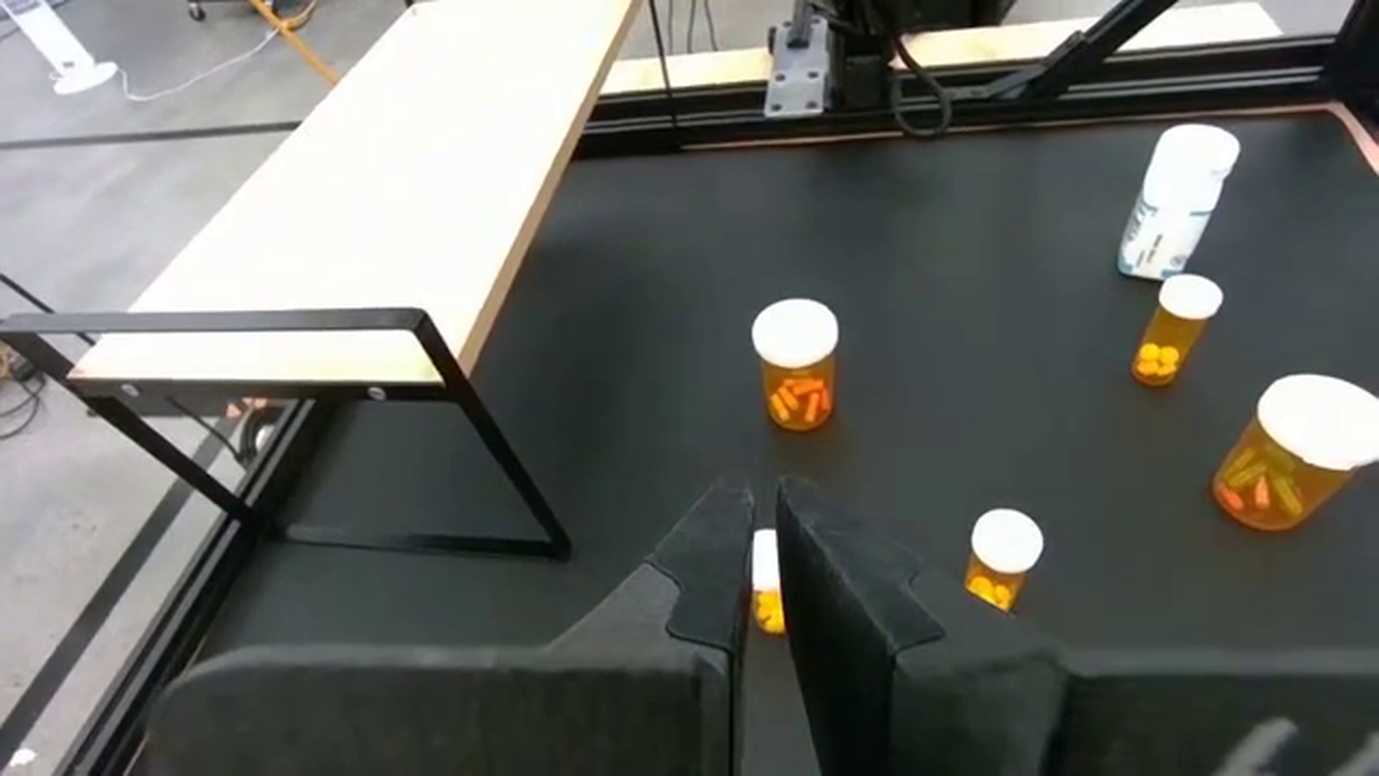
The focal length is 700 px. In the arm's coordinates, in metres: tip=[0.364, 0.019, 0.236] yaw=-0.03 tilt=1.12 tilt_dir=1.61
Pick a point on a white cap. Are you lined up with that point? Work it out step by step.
White cap: at (1319, 412)
Spot straight below the gripper: below the picture
Error right in the picture ≈ 0.237 m
Error up in the picture ≈ 0.139 m
Picture right, in the arm's axes = (cos(yaw), sin(yaw)) = (cos(-0.03), sin(-0.03)) = (1.000, -0.030)
Picture up, in the arm's axes = (-sin(yaw), cos(yaw)) = (0.030, 1.000)
Move = error right · picture right + error up · picture up = 0.237 · (1.000, -0.030) + 0.139 · (0.030, 1.000) = (0.241, 0.132) m
New position = tip + move = (0.364, 0.019) + (0.241, 0.132) = (0.605, 0.151) m
Distance to move = √(0.241² + 0.132²) = 0.275 m
Lined up (within 0.02 m)? 0.275 ≥ 0.02, so no
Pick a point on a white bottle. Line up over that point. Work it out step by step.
White bottle: at (1199, 149)
Spot straight below the gripper: below the picture
Error right in the picture ≈ 0.259 m
Error up in the picture ≈ 0.310 m
Picture right, in the arm's axes = (cos(yaw), sin(yaw)) = (cos(-0.03), sin(-0.03)) = (1.000, -0.030)
Picture up, in the arm's axes = (-sin(yaw), cos(yaw)) = (0.030, 1.000)
Move = error right · picture right + error up · picture up = 0.259 · (1.000, -0.030) + 0.310 · (0.030, 1.000) = (0.268, 0.302) m
New position = tip + move = (0.364, 0.019) + (0.268, 0.302) = (0.632, 0.321) m
Distance to move = √(0.268² + 0.302²) = 0.404 m
Lined up already (within 0.02 m)? 0.404 ≥ 0.02, so no
